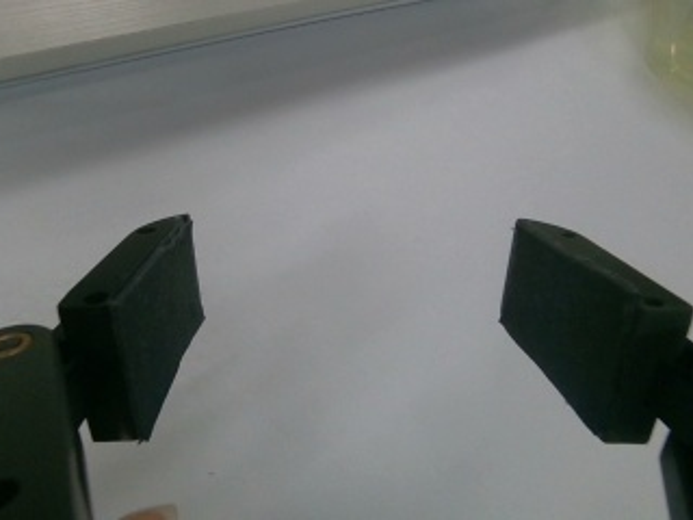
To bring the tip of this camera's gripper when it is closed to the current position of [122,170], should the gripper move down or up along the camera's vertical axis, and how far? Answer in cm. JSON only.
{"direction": "up", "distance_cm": 2.8}

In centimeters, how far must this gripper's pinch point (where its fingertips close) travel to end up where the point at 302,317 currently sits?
6.1

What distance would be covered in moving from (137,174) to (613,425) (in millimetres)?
161

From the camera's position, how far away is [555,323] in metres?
0.095

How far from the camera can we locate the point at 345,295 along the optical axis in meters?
0.171

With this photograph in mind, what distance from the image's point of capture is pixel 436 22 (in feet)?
0.874

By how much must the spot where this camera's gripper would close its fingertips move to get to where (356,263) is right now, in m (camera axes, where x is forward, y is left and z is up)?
(0.071, -0.005, -0.006)

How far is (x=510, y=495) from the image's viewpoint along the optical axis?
0.509 feet

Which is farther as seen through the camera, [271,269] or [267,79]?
[267,79]

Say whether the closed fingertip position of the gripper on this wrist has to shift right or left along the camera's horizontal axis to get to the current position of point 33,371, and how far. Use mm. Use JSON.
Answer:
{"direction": "left", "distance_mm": 42}

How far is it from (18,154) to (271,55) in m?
0.116

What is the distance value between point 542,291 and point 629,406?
2.6 centimetres

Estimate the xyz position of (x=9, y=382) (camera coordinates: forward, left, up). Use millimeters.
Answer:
(61, 45, -17)

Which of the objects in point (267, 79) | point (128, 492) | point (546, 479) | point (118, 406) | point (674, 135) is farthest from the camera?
point (674, 135)

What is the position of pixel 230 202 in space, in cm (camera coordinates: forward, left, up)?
(17.5, 4.4, 2.2)

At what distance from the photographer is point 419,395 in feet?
0.532

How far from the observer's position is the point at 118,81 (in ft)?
0.607

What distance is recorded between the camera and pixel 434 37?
10.23 inches

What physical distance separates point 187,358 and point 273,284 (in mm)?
39

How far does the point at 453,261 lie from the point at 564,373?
103 millimetres

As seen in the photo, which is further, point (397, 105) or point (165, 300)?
point (397, 105)

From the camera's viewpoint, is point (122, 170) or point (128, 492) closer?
point (128, 492)

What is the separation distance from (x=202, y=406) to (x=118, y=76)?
137 mm

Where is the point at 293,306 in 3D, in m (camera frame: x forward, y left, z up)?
(0.163, 0.019, -0.016)

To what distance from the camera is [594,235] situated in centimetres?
22.4

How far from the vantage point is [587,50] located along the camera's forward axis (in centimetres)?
30.0

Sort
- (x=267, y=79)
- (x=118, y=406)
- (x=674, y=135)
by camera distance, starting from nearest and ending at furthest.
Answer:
(x=118, y=406) < (x=267, y=79) < (x=674, y=135)
